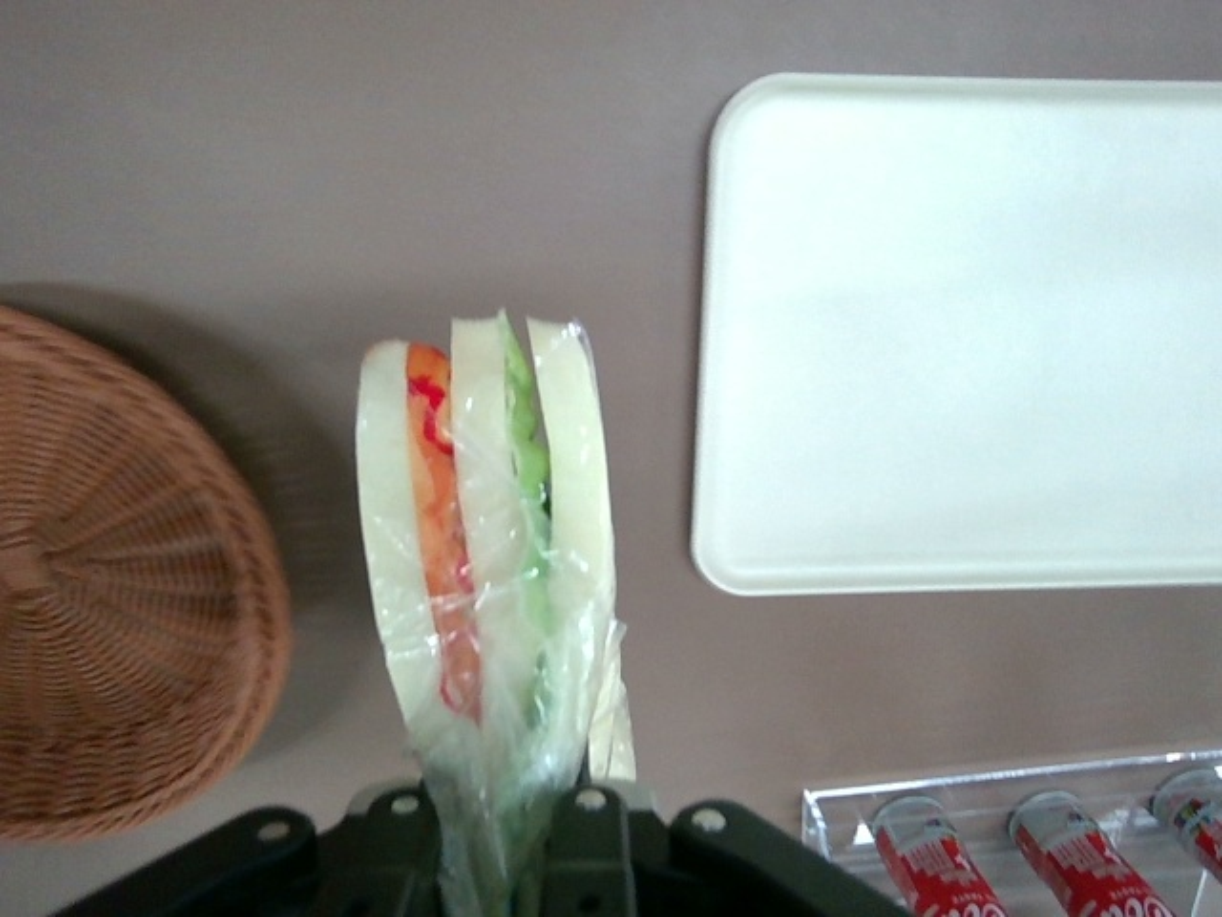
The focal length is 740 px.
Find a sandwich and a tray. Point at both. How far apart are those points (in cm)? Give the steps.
Sandwich: pixel (491, 595), depth ≈ 13.5 cm
Tray: pixel (974, 325), depth ≈ 38.8 cm
Difference across the image ≈ 23.3 cm
Depth difference = 38.8 − 13.5 = 25.3 cm
Straight-line distance = √(difference across the image² + depth difference²) = √(23.3² + 25.3²) = 34.4 cm
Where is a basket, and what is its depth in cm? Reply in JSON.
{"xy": [119, 595], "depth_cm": 39.2}
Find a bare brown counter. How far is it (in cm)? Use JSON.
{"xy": [382, 172], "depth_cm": 34.6}
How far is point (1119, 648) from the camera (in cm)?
46.7
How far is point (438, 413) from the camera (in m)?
0.153
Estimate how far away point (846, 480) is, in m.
0.413
